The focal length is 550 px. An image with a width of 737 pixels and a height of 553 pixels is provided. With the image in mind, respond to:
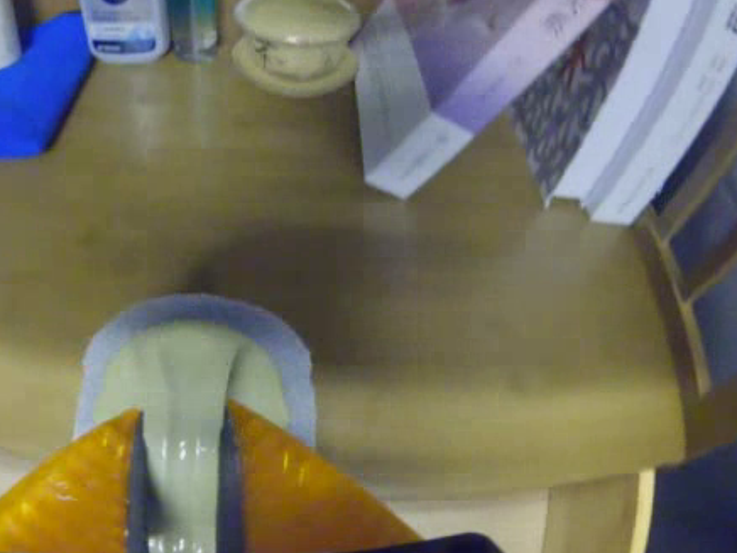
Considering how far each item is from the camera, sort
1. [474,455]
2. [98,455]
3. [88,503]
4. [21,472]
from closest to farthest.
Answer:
1. [88,503]
2. [98,455]
3. [474,455]
4. [21,472]

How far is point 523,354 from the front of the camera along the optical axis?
271 mm

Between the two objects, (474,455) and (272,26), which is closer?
(474,455)

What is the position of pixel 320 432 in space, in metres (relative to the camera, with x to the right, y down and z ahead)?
(-0.017, 0.078, 0.230)

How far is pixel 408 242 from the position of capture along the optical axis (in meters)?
0.30

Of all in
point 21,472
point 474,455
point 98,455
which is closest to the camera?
point 98,455

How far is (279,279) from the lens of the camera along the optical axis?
0.27 metres

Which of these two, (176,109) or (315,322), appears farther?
(176,109)

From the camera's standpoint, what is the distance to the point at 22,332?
0.717ft

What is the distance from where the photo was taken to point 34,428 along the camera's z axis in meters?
0.20

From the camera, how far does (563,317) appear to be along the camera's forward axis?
0.943ft

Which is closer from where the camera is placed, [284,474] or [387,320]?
[284,474]

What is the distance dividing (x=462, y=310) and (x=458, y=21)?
0.17 metres

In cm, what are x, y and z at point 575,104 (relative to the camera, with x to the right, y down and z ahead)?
(12.5, -10.2, 28.0)

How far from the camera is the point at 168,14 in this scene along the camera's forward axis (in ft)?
1.04

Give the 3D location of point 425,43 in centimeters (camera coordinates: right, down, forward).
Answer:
(3.9, -14.1, 27.3)

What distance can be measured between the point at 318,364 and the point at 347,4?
0.26 metres

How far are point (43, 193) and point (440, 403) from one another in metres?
0.25

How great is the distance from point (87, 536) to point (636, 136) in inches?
12.07

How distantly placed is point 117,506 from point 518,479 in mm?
194

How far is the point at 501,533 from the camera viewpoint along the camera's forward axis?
33.4 centimetres

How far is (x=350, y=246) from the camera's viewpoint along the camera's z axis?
288 millimetres

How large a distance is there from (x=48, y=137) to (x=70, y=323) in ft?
0.48
